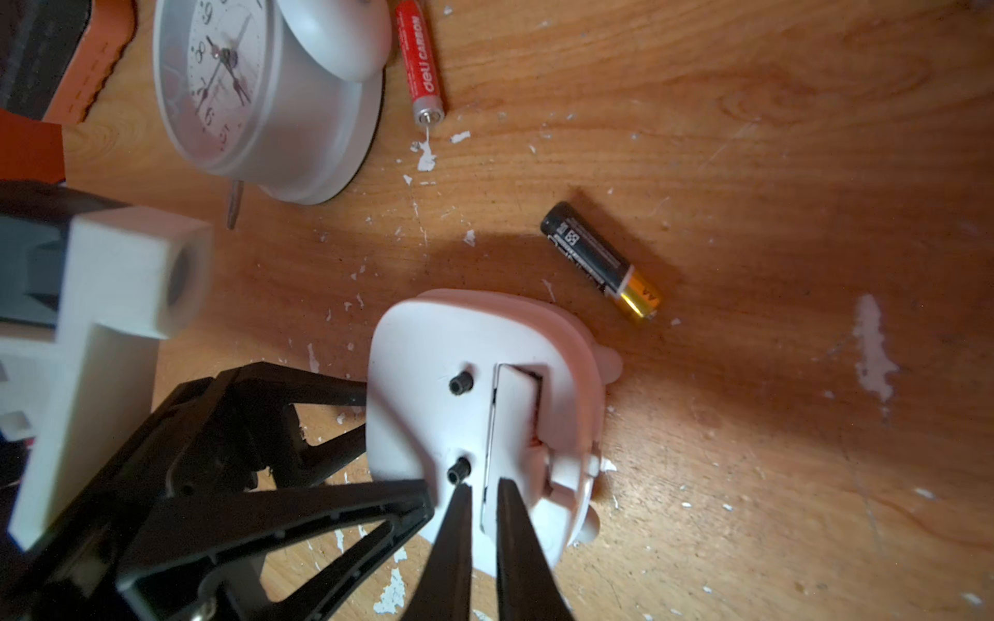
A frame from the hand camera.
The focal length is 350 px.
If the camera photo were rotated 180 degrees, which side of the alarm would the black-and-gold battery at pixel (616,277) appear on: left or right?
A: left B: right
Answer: A
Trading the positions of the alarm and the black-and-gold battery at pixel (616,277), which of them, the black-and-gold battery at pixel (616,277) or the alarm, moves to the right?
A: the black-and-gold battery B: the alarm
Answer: B
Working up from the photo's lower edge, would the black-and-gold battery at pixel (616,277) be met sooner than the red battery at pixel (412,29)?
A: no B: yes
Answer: B
